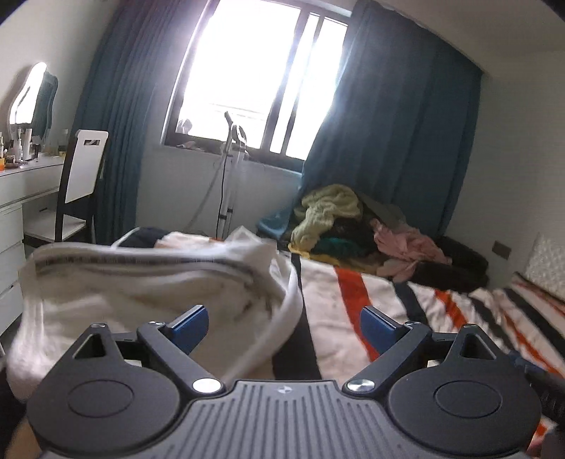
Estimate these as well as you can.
Find the depth of the point at (x=291, y=47).
a) 8.3 feet b) 19.9 feet c) 5.3 feet d) 12.8 feet

c

I'd like the distance from the camera to the blue curtain located at (x=405, y=123).
a) 5.6 feet b) 9.6 feet

a

What's the range from the camera to the bed located at (x=441, y=303)?
a) 2.6 feet b) 0.8 feet c) 4.7 feet d) 1.5 feet

a

Estimate how far from the lens the point at (x=147, y=189) is.
a) 15.6 feet b) 9.4 feet c) 5.7 feet d) 25.8 feet

c

